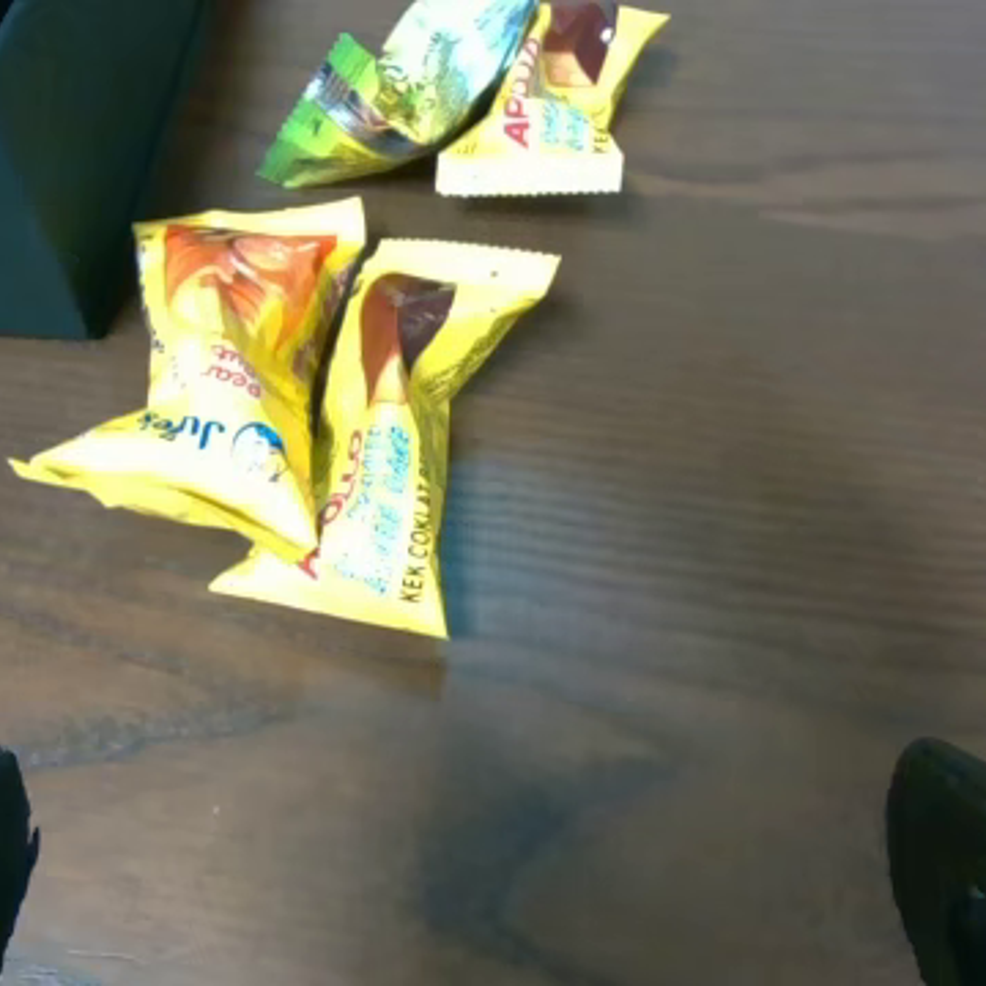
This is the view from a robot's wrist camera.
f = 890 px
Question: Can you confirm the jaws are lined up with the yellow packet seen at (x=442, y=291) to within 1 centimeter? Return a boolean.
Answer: false

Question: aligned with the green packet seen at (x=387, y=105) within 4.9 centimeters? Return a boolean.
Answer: false

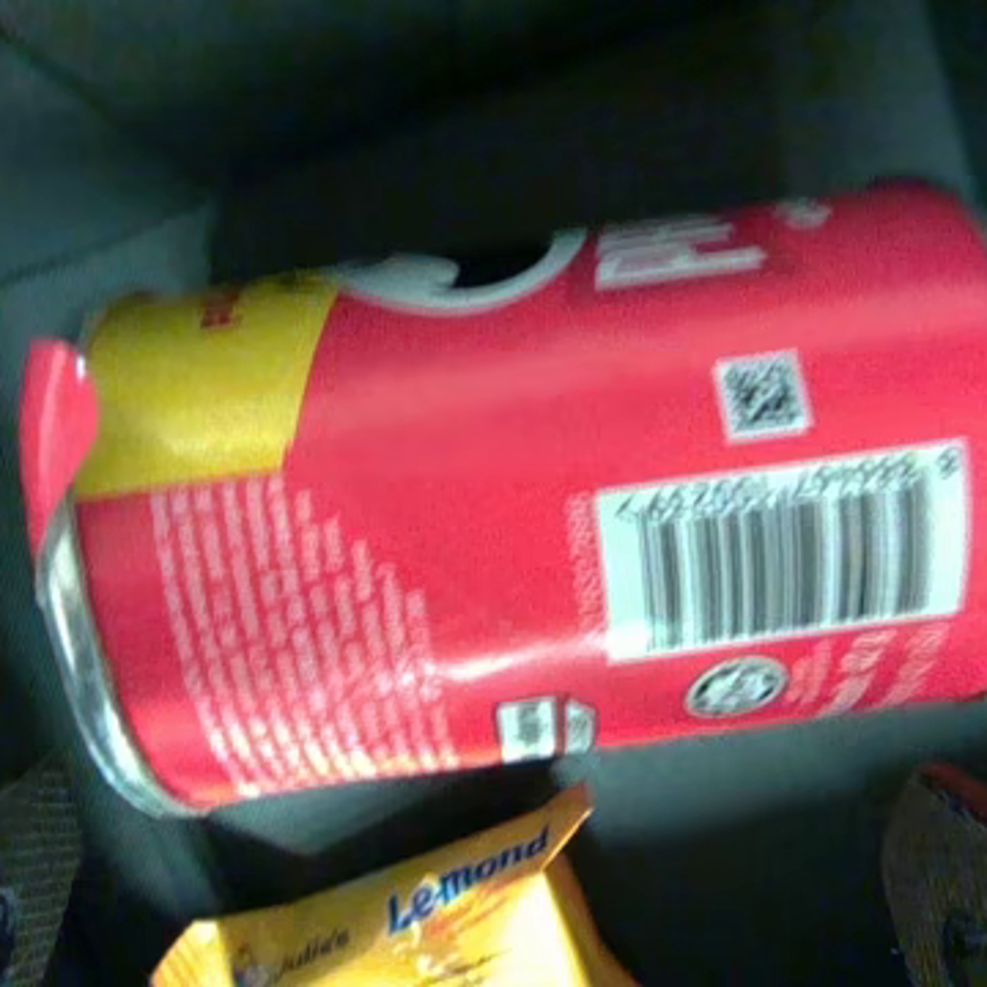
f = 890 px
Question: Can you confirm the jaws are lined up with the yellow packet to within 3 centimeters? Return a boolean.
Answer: false

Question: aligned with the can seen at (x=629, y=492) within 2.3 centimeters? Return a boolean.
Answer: false

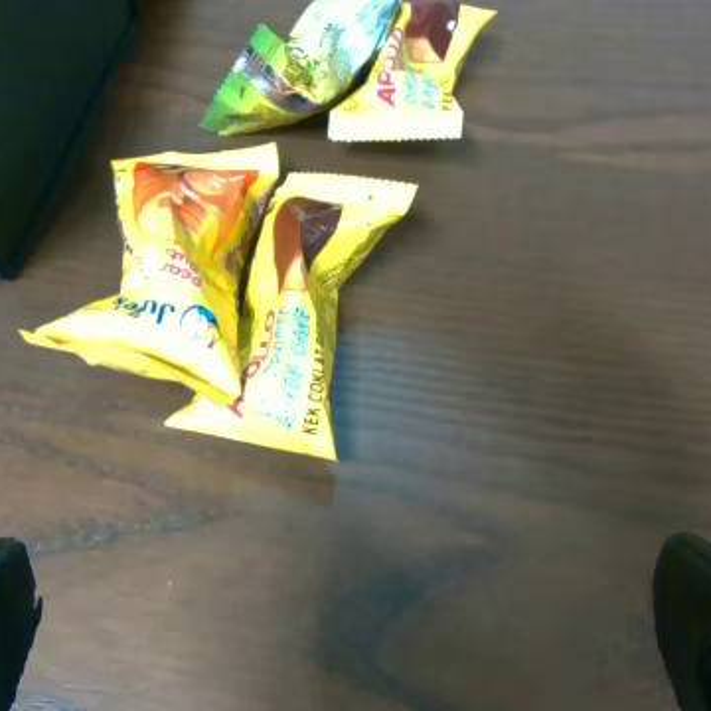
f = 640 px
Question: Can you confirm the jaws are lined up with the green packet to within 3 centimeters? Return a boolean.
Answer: false

